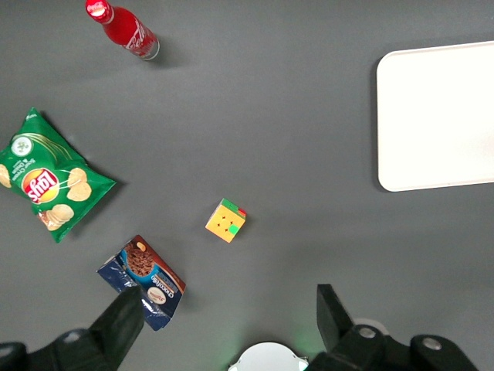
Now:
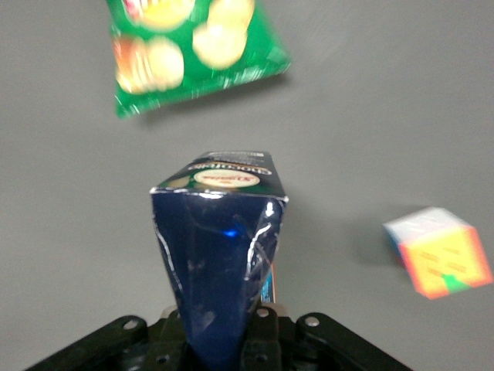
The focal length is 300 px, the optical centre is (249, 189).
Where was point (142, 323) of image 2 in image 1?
on the gripper
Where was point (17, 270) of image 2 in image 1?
out of view
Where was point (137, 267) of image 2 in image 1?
hidden
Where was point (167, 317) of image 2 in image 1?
on the gripper
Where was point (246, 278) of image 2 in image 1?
moved
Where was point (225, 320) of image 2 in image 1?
moved
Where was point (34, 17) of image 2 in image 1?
out of view
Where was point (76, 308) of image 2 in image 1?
out of view
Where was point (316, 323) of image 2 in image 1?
on the gripper
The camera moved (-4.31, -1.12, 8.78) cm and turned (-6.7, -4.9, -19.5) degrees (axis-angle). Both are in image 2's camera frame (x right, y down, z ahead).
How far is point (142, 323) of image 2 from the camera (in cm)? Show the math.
In image 1: it moves with the camera, so can't triangulate
Depth by eye ≈ 11.2 cm
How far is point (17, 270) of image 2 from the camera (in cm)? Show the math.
In image 1: out of view, so can't triangulate
Depth by eye ≈ 39.7 cm
